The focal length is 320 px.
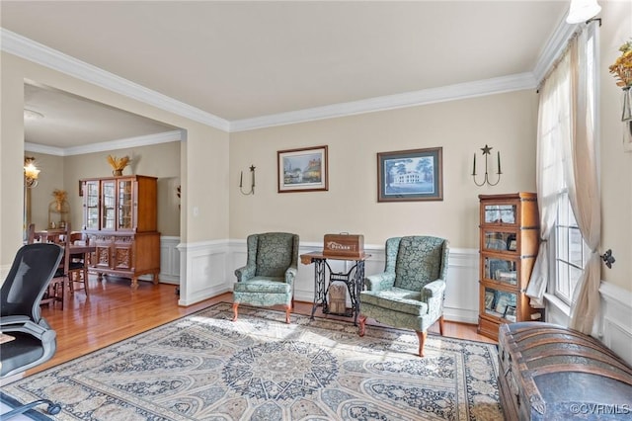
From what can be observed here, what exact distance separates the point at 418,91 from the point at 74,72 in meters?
3.45

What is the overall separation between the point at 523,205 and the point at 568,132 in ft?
2.65

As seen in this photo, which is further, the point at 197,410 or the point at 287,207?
the point at 287,207

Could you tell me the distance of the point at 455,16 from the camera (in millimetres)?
2236

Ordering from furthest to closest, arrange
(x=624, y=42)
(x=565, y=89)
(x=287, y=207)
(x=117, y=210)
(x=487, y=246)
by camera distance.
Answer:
(x=117, y=210) → (x=287, y=207) → (x=487, y=246) → (x=565, y=89) → (x=624, y=42)

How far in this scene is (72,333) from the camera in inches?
124

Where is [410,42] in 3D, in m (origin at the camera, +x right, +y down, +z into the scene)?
(0.77, -1.36, 2.58)

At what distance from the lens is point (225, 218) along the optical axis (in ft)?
15.8

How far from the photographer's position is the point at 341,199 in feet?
13.3

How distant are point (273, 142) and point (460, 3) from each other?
2908mm

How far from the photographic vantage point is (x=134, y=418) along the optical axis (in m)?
1.84

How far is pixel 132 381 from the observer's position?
224cm

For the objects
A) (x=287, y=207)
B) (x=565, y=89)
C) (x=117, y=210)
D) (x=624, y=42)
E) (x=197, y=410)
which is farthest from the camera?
(x=117, y=210)

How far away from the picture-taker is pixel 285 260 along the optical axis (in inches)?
157

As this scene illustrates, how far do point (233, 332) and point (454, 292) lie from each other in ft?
7.85

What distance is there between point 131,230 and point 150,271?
75cm

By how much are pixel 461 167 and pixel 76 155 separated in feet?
23.8

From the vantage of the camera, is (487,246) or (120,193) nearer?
(487,246)

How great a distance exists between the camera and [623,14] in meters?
1.59

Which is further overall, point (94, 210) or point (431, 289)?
point (94, 210)

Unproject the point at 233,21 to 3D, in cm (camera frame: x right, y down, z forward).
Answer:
(-60, -137, 229)

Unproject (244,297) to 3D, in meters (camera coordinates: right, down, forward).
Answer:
(-0.78, 0.96, 3.46)

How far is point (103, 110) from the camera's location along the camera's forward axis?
416cm
